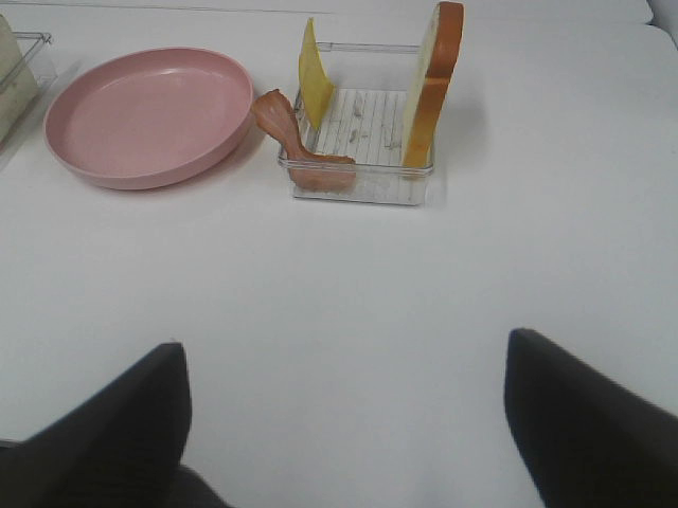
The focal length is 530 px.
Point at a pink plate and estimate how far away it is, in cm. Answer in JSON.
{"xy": [152, 116], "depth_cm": 55.5}
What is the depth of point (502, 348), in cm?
37.9
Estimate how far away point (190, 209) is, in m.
0.48
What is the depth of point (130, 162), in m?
0.51
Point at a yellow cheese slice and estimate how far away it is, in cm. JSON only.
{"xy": [316, 87], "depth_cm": 53.9}
